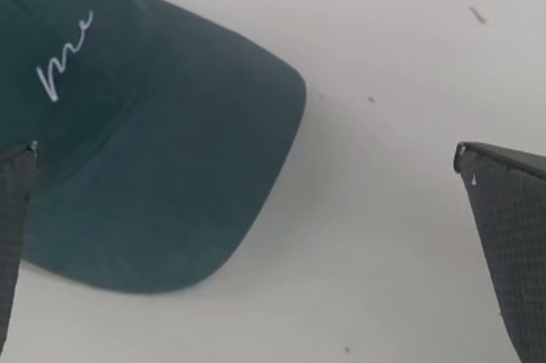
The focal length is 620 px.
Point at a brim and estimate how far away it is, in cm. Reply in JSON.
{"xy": [166, 201], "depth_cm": 26.5}
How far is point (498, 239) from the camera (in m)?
0.091
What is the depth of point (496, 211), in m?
0.092
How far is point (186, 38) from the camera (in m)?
0.306
